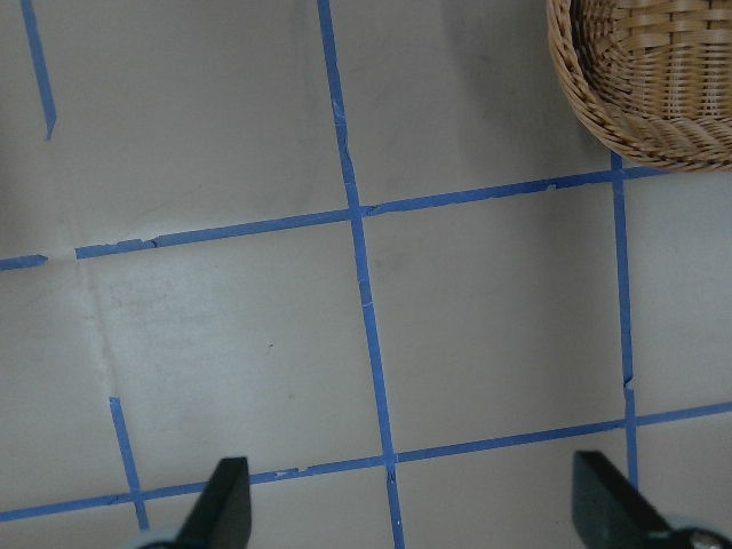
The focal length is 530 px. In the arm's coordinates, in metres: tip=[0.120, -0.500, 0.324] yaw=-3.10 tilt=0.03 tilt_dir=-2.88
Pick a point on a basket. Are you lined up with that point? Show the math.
Basket: pixel (644, 65)
Going straight down, the gripper lands at: (371, 301)
Error right in the image ~ 0.233 m
Error up in the image ~ 0.195 m
Image right, in the arm's axes = (cos(yaw), sin(yaw)) = (cos(-3.10), sin(-3.10)) = (-0.999, -0.042)
Image up, in the arm's axes = (-sin(yaw), cos(yaw)) = (0.042, -0.999)
Move = error right * image right + error up * image up = 0.233 * (-0.999, -0.042) + 0.195 * (0.042, -0.999) = (-0.225, -0.205) m
Goal = tip + move = (0.120, -0.500) + (-0.225, -0.205) = (-0.105, -0.705) m
Length of the move = sqrt((-0.225)**2 + (-0.205)**2) = 0.304 m
Lined up (within 0.02 m)? 0.304 >= 0.02, so no
